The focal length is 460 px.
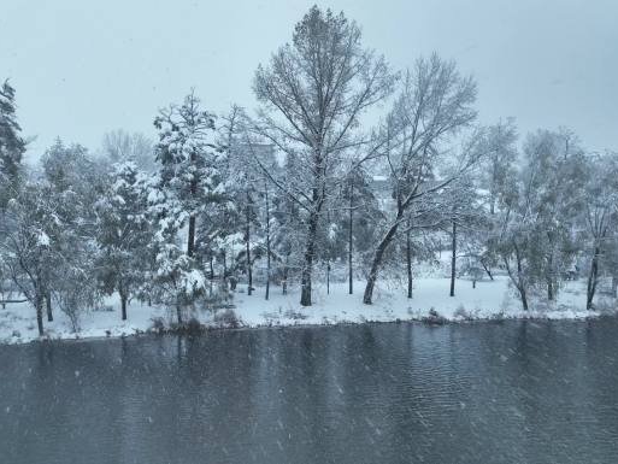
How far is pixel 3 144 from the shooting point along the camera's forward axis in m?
27.6

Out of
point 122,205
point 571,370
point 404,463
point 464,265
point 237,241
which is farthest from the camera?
point 464,265

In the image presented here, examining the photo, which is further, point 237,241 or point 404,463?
point 237,241

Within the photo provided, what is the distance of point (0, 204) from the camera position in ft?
76.7

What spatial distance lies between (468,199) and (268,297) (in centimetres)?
1464

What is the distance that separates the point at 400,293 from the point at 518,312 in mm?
7636

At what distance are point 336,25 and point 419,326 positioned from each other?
60.5 feet

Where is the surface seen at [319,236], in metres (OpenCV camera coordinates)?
(0.70, 0.31, 30.20)

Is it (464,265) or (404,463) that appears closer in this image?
(404,463)

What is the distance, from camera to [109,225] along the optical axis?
2500cm

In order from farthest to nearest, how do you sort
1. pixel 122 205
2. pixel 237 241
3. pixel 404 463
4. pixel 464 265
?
pixel 464 265
pixel 237 241
pixel 122 205
pixel 404 463

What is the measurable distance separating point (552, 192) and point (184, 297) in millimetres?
24620

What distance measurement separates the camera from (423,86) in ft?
91.0

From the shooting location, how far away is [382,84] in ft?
88.8

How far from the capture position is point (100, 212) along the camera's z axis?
2500 cm

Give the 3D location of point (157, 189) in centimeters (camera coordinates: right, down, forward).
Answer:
(-939, -261, 2790)

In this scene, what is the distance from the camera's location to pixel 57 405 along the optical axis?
15.4 meters

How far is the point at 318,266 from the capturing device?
30.1 meters

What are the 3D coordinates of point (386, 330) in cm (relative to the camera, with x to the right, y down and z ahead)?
(444, 570, 2654)

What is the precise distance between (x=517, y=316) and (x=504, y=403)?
1584 cm

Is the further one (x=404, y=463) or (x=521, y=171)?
(x=521, y=171)

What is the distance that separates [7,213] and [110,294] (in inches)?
265

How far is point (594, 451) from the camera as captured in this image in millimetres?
12467
